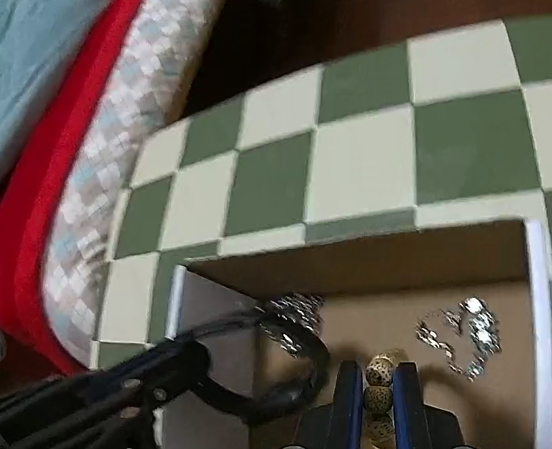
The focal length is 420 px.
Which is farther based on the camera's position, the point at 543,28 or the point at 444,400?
the point at 543,28

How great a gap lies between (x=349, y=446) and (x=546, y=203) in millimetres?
177

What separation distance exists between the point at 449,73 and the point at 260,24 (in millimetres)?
1142

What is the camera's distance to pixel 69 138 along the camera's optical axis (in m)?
0.496

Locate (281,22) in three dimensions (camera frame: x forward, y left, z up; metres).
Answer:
(1.181, 0.011, 0.613)

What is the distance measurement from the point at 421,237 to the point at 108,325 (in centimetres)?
30.5

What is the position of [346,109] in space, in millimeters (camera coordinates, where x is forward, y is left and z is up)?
(289, -47, 83)

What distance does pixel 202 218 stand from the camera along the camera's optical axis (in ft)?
1.083

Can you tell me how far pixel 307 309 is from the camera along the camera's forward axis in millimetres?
237

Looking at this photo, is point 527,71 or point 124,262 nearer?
point 527,71

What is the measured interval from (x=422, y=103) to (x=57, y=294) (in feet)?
1.306

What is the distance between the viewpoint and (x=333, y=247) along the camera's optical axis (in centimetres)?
17.3

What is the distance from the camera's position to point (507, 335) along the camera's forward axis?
17.1cm

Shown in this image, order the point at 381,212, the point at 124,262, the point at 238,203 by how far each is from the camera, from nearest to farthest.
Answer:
the point at 381,212, the point at 238,203, the point at 124,262

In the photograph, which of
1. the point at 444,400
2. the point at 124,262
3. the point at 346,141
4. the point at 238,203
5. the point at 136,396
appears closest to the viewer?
the point at 136,396

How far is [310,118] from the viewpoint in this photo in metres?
0.306

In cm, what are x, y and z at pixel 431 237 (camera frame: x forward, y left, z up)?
(15.3, -5.9, -0.5)

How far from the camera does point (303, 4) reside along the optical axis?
1.170 m

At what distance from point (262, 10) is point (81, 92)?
0.932 m

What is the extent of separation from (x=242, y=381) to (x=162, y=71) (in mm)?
455

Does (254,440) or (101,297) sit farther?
(101,297)

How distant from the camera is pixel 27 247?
0.431 m

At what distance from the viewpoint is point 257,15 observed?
1284 mm
